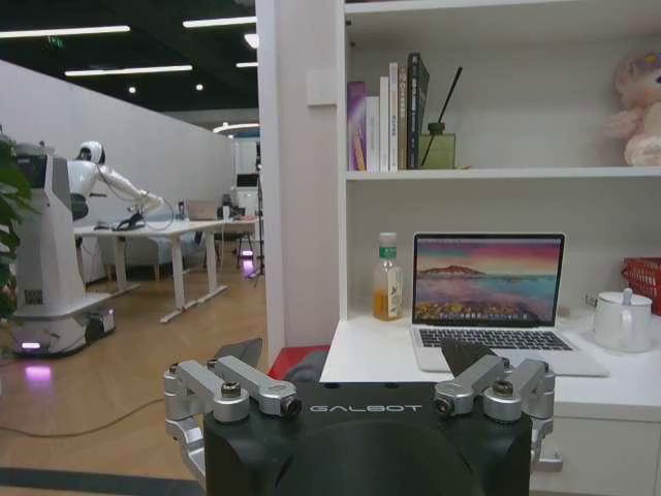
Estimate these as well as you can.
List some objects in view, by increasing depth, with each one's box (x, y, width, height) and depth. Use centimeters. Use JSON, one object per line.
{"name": "white table", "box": [321, 310, 340, 186], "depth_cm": 58.5}
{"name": "white ceramic mug", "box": [594, 288, 58, 64], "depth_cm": 74.5}
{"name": "silver laptop", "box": [411, 234, 197, 142], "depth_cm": 84.8}
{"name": "book", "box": [388, 62, 11, 110], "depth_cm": 89.9}
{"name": "book", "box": [407, 53, 23, 115], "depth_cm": 90.4}
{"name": "book", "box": [379, 76, 10, 96], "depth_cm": 90.6}
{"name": "book", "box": [398, 64, 10, 105], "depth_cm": 90.6}
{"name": "book", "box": [347, 82, 20, 89], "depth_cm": 92.4}
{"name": "book", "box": [366, 96, 14, 76], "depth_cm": 92.4}
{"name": "orange juice bottle", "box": [373, 233, 30, 87], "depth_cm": 93.3}
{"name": "pink plush toy", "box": [608, 51, 53, 115], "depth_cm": 94.8}
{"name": "green potted plant", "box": [0, 126, 32, 192], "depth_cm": 204.8}
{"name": "white table", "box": [74, 220, 181, 103], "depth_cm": 339.6}
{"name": "silver laptop", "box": [186, 200, 32, 21], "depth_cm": 482.0}

